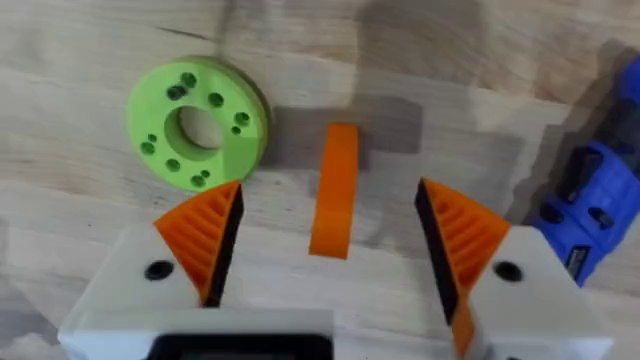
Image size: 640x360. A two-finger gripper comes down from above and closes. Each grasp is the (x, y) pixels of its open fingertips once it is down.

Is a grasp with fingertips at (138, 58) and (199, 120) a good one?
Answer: Yes

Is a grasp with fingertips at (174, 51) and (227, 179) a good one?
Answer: Yes

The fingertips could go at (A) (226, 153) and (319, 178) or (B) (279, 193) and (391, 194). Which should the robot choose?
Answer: B

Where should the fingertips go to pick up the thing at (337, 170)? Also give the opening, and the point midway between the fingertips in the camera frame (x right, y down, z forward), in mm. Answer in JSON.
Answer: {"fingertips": [[298, 188], [373, 195]], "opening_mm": 41, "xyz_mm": [6, 10, 199]}

